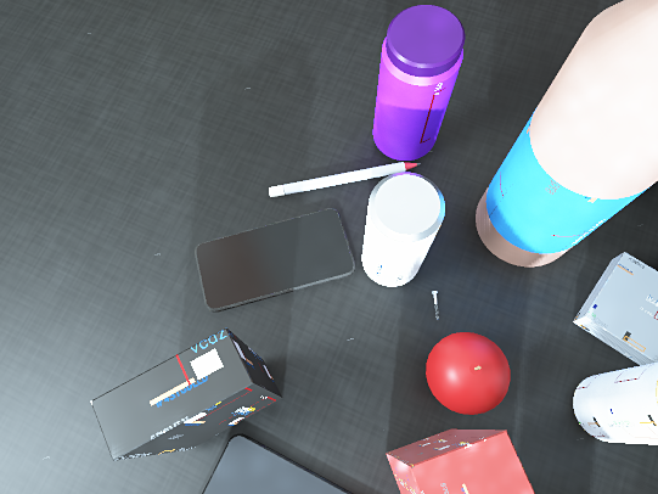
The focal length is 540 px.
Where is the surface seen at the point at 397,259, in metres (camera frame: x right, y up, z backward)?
(0.051, -0.009, -0.418)

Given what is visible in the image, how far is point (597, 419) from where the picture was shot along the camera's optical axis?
1.392 feet

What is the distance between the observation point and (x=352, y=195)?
1.741 feet

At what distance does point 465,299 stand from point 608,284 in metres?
0.12

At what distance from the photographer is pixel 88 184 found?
54.1 centimetres

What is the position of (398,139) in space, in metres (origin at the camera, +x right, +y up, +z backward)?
(0.062, 0.098, -0.498)

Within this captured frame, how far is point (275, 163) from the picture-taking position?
54.3 centimetres

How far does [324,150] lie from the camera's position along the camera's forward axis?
1.794 ft

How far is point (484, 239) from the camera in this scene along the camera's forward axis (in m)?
0.51

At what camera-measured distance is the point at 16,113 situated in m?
0.57

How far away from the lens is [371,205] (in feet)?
1.26

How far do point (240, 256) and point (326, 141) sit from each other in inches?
5.79

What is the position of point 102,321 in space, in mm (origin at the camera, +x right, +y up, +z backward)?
(-211, -69, -496)

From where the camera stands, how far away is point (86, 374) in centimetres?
48.1
